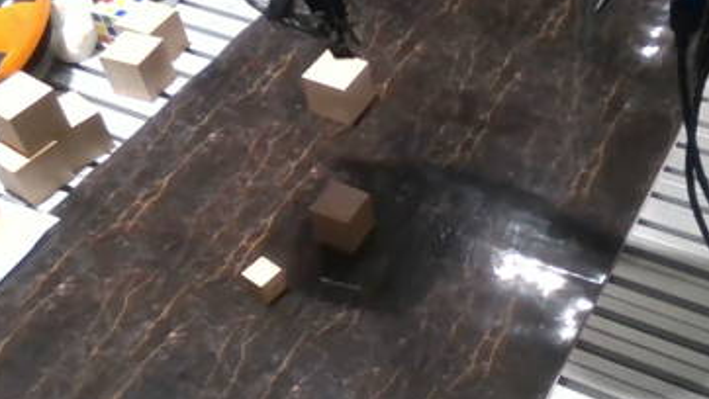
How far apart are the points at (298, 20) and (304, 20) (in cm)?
0.8
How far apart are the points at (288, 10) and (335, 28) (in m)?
0.077
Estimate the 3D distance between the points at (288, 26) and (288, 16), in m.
0.025
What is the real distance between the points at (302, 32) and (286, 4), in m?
0.051
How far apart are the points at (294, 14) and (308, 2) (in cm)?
4.3
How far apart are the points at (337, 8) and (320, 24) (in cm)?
4.3
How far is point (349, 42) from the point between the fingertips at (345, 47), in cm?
0.7
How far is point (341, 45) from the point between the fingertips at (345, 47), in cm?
2.0
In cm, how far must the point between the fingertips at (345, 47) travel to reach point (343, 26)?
2.2
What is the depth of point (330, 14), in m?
0.798
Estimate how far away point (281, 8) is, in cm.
74.3
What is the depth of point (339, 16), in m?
0.822
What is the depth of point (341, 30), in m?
0.818
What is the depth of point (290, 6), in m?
0.743
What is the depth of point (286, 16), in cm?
74.4
